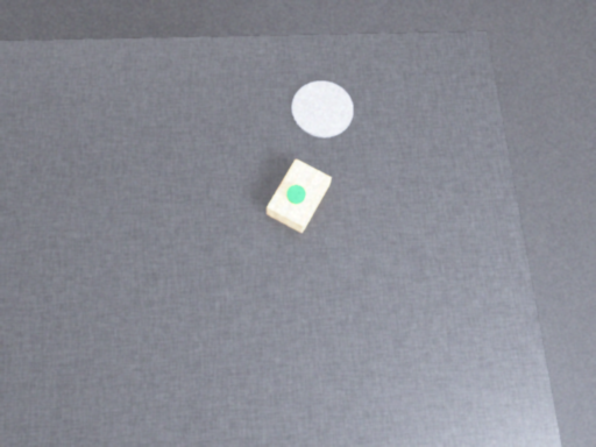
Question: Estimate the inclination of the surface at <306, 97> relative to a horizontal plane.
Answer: approx. 0 deg

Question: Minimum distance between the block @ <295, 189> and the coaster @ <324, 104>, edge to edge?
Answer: approx. 0.06 meters

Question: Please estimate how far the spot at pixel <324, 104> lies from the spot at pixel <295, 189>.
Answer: approx. 0.15 meters

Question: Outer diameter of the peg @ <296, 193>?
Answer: approx. 0.03 meters

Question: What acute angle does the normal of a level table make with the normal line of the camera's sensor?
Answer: approx. 19 deg

